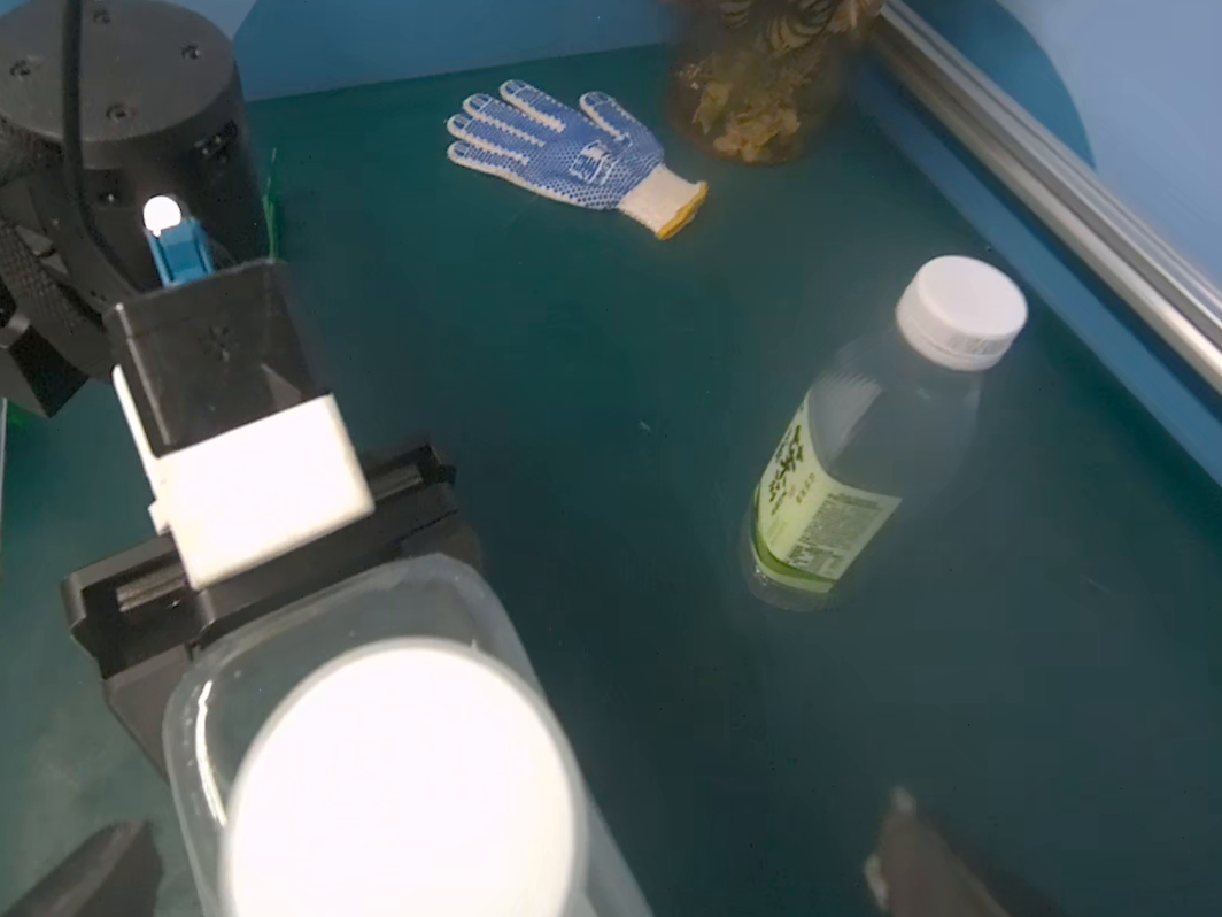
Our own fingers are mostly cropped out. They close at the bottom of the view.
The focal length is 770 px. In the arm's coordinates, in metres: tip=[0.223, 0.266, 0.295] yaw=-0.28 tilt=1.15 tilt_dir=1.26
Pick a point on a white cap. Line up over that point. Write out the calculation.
White cap: pixel (404, 865)
Going straight down, the gripper lands at: (553, 877)
Offset right in the picture ≈ -0.018 m
Offset up in the picture ≈ -0.003 m
Picture right, in the arm's axes = (cos(yaw), sin(yaw)) = (cos(-0.28), sin(-0.28)) = (0.961, -0.276)
Picture up, in the arm's axes = (-sin(yaw), cos(yaw)) = (0.276, 0.961)
Move = offset right * picture right + offset up * picture up = -0.018 * (0.961, -0.276) + (-0.003) * (0.276, 0.961) = (-0.018, 0.002) m
Goal = tip + move = (0.223, 0.266) + (-0.018, 0.002) = (0.205, 0.268) m
Length of the move = sqrt((-0.018)^2 + 0.002^2) = 0.018 m
Lined up before the move (within 0.02 m)? 0.018 < 0.02, so yes
